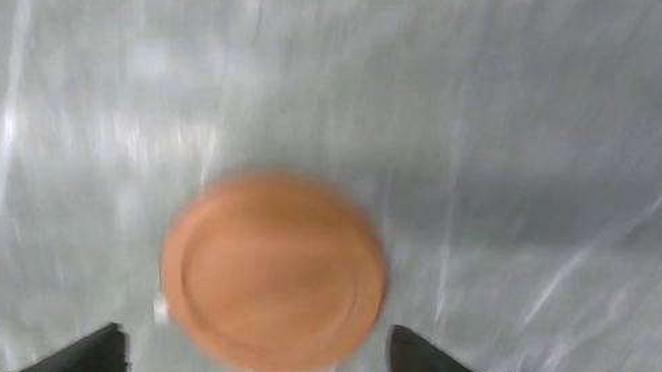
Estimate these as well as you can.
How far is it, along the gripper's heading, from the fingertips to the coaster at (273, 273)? About 5.2cm.
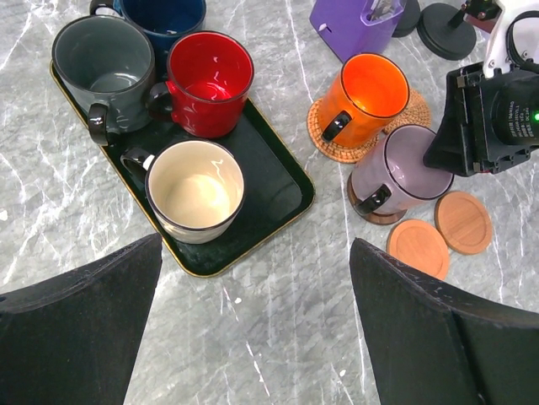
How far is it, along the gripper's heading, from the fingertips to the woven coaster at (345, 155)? About 25.3cm.
